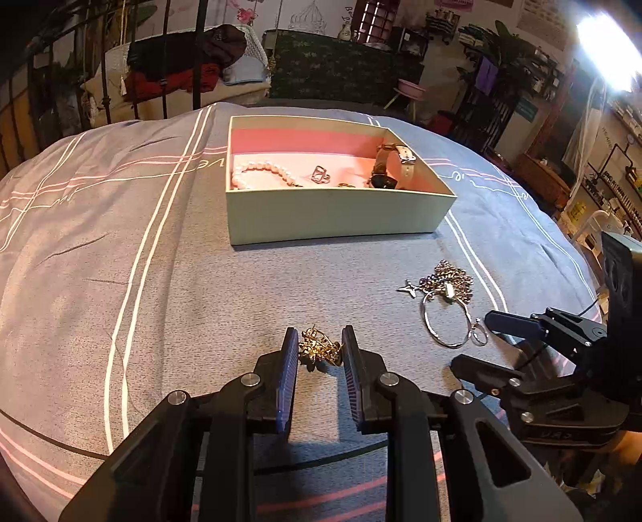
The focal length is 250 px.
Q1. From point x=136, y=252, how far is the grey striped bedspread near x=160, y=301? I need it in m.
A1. 0.061

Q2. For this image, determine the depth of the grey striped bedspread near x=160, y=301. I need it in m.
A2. 0.140

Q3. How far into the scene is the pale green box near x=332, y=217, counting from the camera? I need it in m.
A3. 0.178

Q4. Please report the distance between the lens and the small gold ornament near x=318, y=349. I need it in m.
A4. 0.130

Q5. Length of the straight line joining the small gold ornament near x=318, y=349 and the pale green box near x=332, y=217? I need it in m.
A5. 0.096

